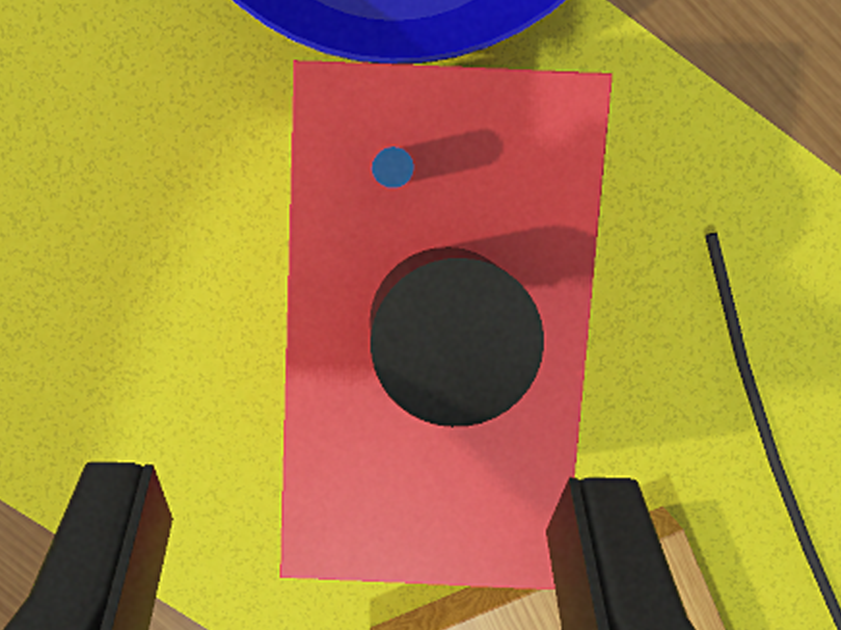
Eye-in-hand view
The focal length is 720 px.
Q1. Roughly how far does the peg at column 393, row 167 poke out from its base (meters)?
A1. 0.02 meters

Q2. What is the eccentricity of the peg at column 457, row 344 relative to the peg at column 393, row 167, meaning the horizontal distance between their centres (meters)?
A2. 0.04 meters

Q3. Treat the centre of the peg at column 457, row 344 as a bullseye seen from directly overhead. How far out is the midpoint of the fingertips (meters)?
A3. 0.03 meters

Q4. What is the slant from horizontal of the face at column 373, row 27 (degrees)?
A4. 45 degrees

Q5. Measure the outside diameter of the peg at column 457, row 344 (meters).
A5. 0.03 meters

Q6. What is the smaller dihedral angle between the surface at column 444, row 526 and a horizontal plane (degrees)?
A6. 0 degrees

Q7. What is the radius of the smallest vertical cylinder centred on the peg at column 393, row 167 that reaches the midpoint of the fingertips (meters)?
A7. 0.05 meters

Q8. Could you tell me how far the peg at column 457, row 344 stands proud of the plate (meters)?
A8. 0.02 meters

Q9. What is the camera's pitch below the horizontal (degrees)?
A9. 78 degrees

